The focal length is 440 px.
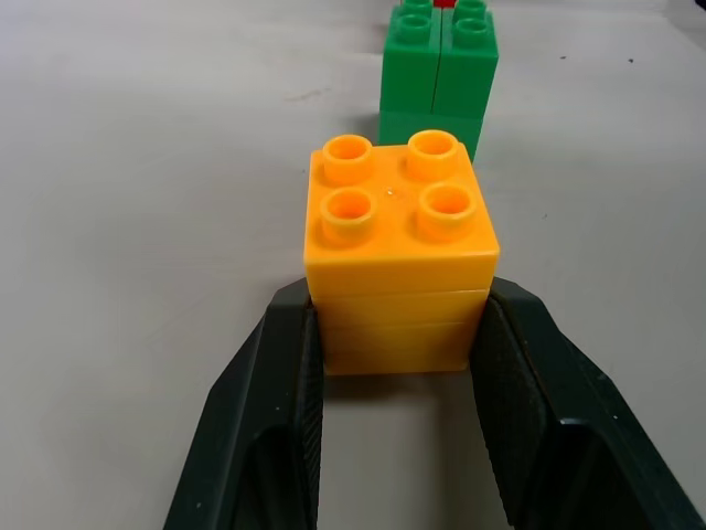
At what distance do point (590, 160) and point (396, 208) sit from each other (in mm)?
95

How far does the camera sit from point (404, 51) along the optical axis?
0.117 metres

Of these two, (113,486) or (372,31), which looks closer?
(113,486)

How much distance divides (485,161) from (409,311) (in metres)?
0.078

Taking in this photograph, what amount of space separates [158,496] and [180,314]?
1.56 inches

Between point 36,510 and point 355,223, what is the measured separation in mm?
76

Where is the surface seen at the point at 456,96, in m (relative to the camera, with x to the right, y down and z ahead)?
(0.030, -0.049, 0.126)

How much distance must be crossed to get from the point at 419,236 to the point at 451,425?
0.122ft

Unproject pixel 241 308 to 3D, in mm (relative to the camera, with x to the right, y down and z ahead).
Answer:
(-26, 10, 100)

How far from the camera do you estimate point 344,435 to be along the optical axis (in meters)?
0.082

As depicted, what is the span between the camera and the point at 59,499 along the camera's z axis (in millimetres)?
77

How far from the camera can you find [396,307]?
82mm

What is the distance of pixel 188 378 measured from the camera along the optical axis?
0.090 meters

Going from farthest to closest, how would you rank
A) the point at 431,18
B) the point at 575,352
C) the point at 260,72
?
the point at 260,72
the point at 431,18
the point at 575,352

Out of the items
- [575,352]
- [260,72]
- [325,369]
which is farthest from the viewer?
[260,72]

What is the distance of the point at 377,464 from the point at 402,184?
0.053 meters

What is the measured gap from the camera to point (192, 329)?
0.324 ft

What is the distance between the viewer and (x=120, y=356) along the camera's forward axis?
3.77 inches

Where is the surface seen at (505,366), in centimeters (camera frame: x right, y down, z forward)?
(2.6, 1.7, 7.5)

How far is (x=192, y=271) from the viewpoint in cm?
11.1

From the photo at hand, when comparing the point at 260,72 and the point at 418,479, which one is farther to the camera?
the point at 260,72

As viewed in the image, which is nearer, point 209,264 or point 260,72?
point 209,264

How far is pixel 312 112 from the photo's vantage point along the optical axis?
160mm
